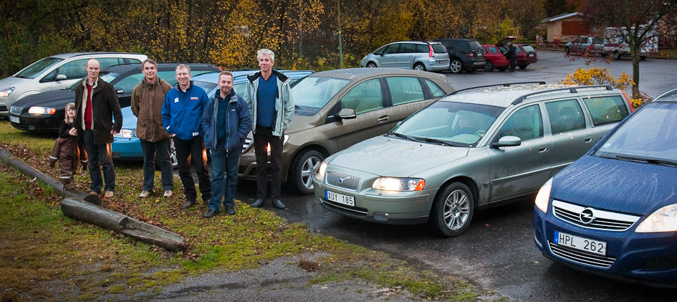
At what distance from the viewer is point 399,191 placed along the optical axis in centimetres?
690

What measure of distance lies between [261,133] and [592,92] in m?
4.40

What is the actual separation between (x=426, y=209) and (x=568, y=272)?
5.17 ft

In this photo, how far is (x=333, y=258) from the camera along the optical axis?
6.47 metres

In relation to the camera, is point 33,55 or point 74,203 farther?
point 33,55

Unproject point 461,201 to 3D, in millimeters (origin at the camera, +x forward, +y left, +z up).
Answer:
(7274, -1379, -569)

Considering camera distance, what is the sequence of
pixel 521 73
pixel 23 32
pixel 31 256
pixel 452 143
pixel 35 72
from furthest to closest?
pixel 521 73, pixel 23 32, pixel 35 72, pixel 452 143, pixel 31 256

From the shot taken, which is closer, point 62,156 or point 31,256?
point 31,256

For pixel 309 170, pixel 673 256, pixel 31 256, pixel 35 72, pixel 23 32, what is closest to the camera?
pixel 673 256

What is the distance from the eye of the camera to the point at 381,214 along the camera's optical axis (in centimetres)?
695

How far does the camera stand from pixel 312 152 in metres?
9.21

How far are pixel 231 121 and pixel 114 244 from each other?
192 centimetres

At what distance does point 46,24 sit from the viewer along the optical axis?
2607 centimetres

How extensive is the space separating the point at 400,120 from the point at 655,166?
15.4ft

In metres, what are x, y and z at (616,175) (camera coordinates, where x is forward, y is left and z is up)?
(5.75, -2.46, -0.22)

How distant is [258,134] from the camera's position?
826 centimetres

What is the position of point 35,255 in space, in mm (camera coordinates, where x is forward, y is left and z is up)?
(6348, 2963, -1023)

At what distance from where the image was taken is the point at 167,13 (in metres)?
26.6

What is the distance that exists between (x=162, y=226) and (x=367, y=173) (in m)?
2.39

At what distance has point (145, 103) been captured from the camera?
8.27 meters

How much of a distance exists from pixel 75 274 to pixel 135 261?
57cm

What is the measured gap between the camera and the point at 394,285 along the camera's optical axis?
5689 mm

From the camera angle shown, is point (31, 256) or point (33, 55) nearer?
point (31, 256)
